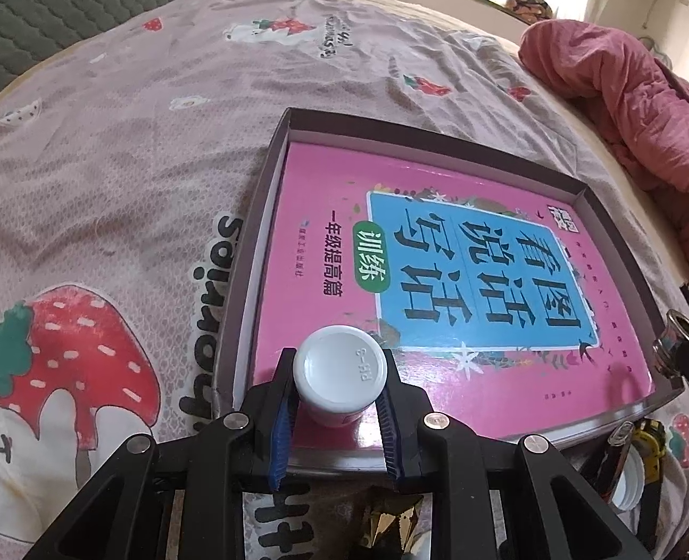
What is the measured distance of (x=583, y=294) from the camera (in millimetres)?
208

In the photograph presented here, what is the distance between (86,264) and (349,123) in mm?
205

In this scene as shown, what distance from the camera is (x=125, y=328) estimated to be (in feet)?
0.418

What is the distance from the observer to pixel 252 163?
0.216 meters

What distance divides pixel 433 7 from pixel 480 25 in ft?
1.445

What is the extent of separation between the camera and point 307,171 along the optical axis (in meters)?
0.217

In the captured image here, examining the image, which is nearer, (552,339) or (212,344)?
(212,344)

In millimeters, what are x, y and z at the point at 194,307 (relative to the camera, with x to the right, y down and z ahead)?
(-74, 14, 150)

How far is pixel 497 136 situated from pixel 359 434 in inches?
15.11

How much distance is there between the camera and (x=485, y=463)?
0.209 ft

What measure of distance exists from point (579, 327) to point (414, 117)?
0.853 feet

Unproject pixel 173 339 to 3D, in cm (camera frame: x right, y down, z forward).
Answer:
(-7.9, 2.8, 13.6)

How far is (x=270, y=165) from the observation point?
18.2 cm

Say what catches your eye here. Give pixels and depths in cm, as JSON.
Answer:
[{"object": "pink book", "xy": [324, 206], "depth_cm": 20.1}, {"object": "shallow dark-rimmed tray", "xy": [260, 206], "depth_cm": 16.4}, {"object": "light white-capped plastic bottle", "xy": [337, 375], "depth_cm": 9.1}]

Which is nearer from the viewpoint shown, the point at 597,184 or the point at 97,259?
the point at 97,259

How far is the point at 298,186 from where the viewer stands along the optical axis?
207mm

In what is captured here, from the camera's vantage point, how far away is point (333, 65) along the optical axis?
13.86 inches

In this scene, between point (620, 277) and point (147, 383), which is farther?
point (620, 277)
